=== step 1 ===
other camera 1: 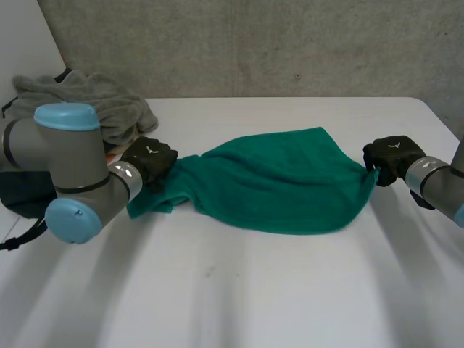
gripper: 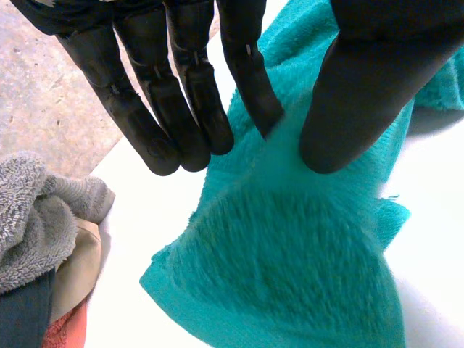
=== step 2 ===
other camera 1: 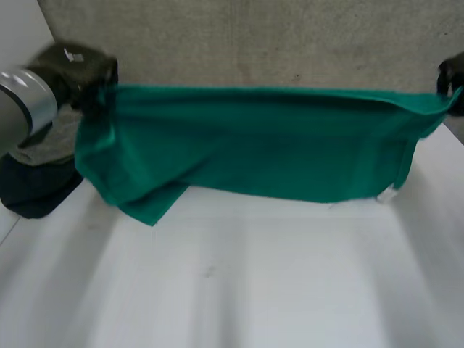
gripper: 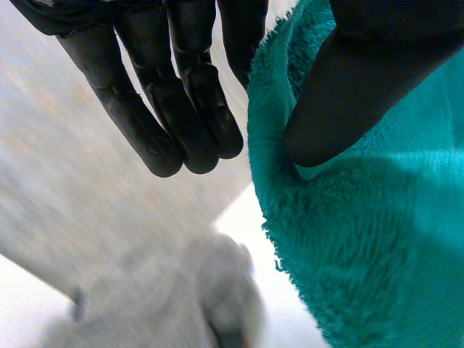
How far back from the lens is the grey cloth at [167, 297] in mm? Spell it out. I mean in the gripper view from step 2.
three hundred nine millimetres

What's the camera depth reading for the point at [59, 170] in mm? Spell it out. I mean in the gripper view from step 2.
five hundred fifty-nine millimetres

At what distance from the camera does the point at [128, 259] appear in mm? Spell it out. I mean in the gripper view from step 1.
two hundred seventy-six millimetres

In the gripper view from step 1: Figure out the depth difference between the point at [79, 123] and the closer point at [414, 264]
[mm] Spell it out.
four hundred five millimetres

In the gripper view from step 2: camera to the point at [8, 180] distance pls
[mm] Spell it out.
five hundred twenty-six millimetres

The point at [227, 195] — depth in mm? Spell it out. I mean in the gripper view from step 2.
seven hundred thirty-two millimetres

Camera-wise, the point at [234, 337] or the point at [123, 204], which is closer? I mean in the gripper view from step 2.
the point at [234, 337]

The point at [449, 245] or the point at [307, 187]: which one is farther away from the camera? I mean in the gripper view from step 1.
the point at [449, 245]

